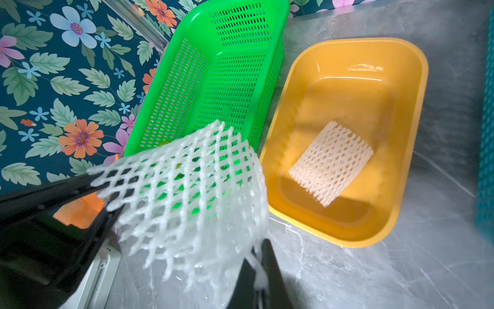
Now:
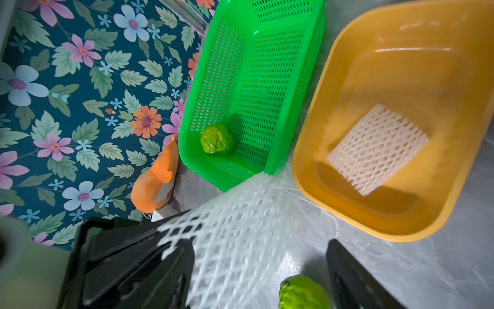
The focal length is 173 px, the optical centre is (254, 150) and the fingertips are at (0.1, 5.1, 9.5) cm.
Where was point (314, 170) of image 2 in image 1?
[277, 185]
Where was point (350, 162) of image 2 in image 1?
[311, 174]
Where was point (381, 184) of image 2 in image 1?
[339, 194]
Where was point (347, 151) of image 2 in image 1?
[307, 163]
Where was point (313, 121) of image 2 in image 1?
[275, 136]
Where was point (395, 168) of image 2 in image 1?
[349, 177]
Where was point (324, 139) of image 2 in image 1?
[286, 154]
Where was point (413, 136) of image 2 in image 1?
[361, 148]
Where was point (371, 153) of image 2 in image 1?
[329, 165]
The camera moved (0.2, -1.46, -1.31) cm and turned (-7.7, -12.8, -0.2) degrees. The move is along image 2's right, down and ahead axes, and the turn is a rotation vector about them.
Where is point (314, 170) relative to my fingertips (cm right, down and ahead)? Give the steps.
Match in image 1: (277, 185)
Lens distortion: small
Corrected for the turn = (277, 185) rotated by (7.7, 12.8, 0.2) degrees = (317, 163)
Disparity in y = 163 - 170 = -7 px, too small to triangulate
Estimated depth ≈ 28.5 cm
Right of the camera ≈ 9.8 cm
Down from the camera ≈ 3.0 cm
Offset = (right, down, depth) - fingertips = (9.8, 3.0, 28.5) - (0.1, 5.1, 9.5) = (9.7, -2.1, 19.0) cm
Between the fingers? no
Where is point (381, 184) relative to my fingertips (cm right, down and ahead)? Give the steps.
Match in image 1: (339, 194)
Lens distortion: small
Corrected for the turn = (339, 194) rotated by (7.7, 12.8, 0.2) degrees = (390, 175)
Disparity in x = 390 - 381 = 9 px, too small to triangulate
Estimated depth ≈ 22.1 cm
Right of the camera ≈ 16.1 cm
Down from the camera ≈ 4.0 cm
Offset = (right, down, depth) - fingertips = (16.1, 4.0, 22.1) - (0.1, 5.1, 9.5) = (16.0, -1.1, 12.6) cm
Between the fingers? no
